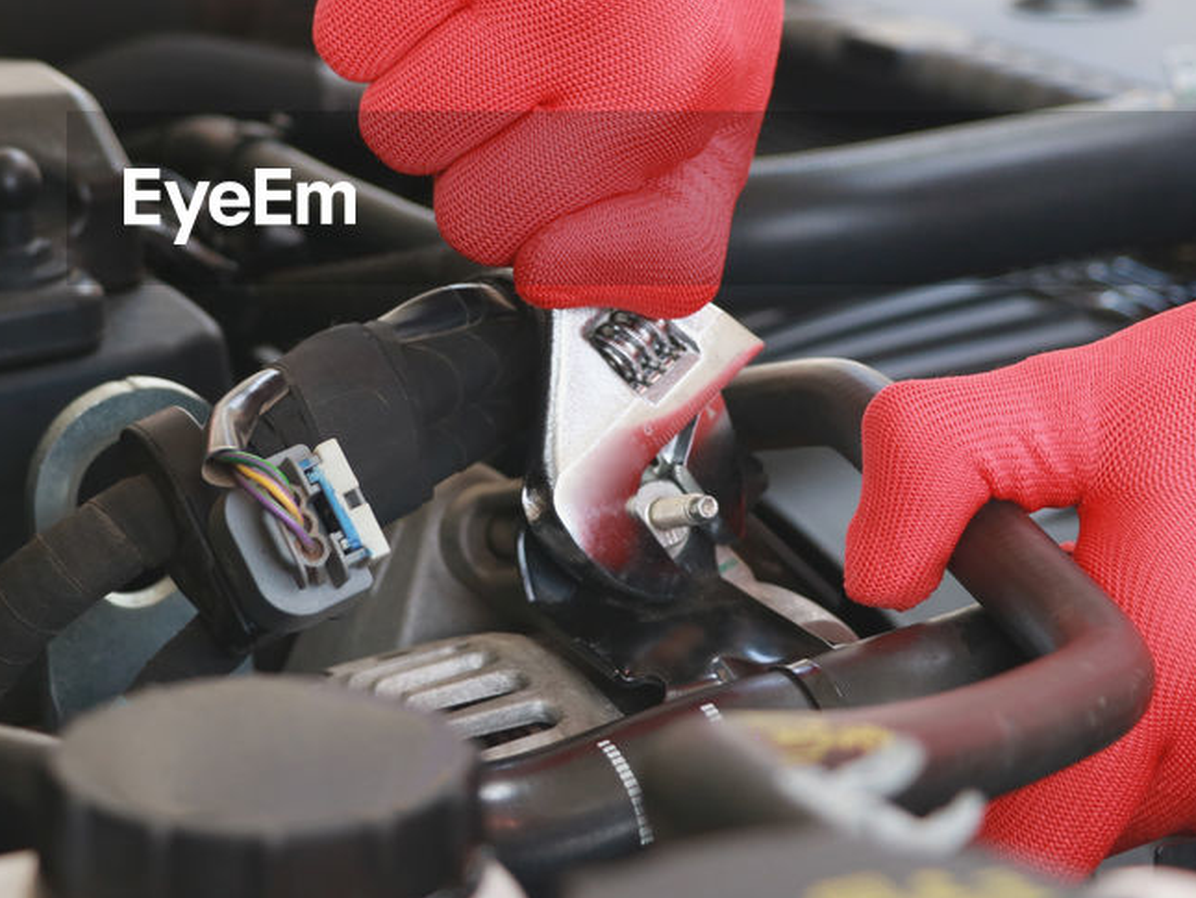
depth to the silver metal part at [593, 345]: 66 cm
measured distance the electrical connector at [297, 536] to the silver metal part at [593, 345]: 8 cm
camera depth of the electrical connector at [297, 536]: 63 cm
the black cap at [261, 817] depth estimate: 45 cm
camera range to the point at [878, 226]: 80 cm
